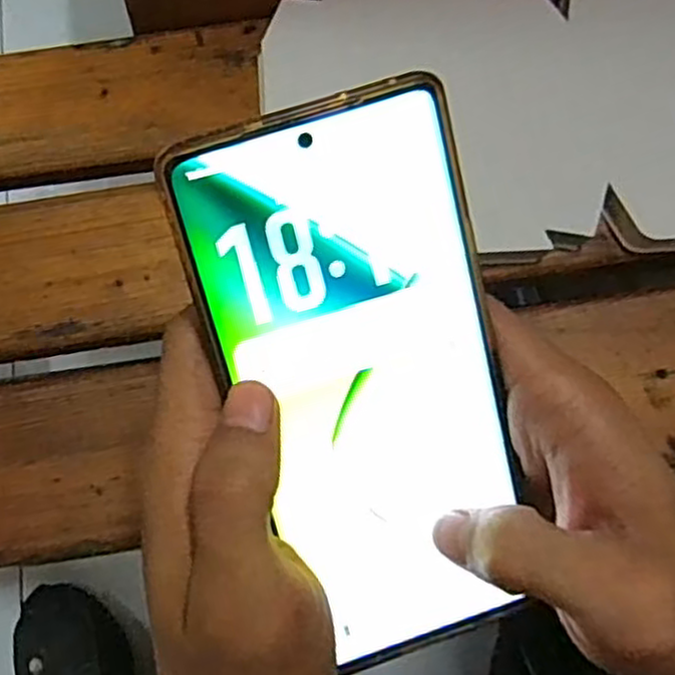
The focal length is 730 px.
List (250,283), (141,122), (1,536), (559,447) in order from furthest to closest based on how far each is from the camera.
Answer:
(141,122) > (1,536) > (559,447) > (250,283)

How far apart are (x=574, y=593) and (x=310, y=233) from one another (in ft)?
0.343

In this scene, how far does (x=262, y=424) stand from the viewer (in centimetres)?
17.6

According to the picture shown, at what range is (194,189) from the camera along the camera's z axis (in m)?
0.173

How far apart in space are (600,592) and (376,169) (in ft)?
0.368

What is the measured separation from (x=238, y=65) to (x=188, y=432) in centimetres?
31.0

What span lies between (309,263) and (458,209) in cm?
4.2

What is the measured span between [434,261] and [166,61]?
0.995 ft

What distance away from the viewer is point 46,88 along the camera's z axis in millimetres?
415

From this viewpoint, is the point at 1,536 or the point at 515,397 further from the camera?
the point at 1,536

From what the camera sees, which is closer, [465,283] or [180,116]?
[465,283]

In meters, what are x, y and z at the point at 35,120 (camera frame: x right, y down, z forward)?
(-0.182, -0.131, 0.409)

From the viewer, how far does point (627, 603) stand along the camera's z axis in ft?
0.606

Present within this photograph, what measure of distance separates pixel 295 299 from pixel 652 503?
0.332 feet

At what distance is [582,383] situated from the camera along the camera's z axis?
0.689ft

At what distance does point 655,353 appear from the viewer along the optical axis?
1.325ft

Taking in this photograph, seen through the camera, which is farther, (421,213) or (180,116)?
(180,116)

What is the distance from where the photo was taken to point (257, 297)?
18.6cm

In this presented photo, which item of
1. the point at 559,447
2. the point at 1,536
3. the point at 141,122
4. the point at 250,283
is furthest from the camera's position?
the point at 141,122

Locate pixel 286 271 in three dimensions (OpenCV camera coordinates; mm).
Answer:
(-14, -17, 186)

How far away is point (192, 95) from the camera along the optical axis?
1.384 feet

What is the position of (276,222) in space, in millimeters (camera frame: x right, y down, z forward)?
(-16, -29, 181)

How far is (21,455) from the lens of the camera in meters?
0.360
